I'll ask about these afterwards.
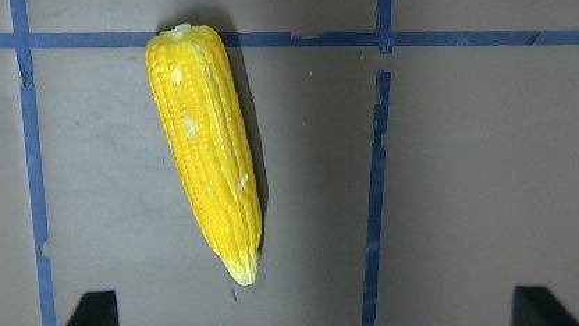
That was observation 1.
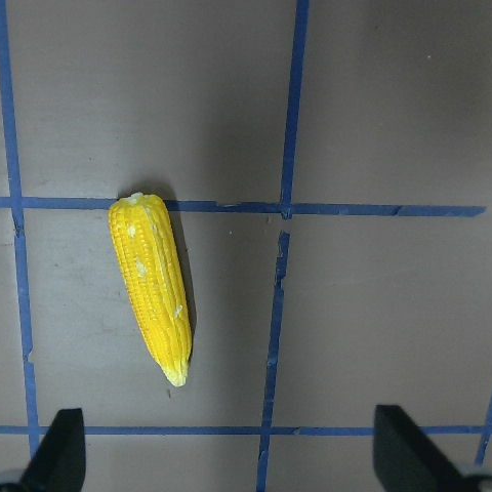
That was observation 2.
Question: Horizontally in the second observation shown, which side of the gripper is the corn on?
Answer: Left

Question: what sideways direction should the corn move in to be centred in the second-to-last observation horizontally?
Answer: Right

